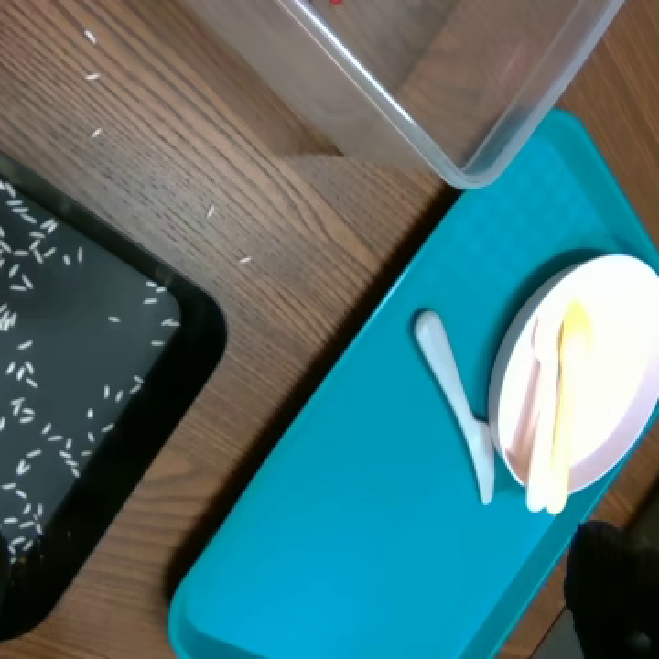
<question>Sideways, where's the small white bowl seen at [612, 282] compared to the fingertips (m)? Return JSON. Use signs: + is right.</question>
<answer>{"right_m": 0.236}</answer>
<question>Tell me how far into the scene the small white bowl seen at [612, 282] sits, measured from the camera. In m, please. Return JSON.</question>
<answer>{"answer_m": 0.431}</answer>
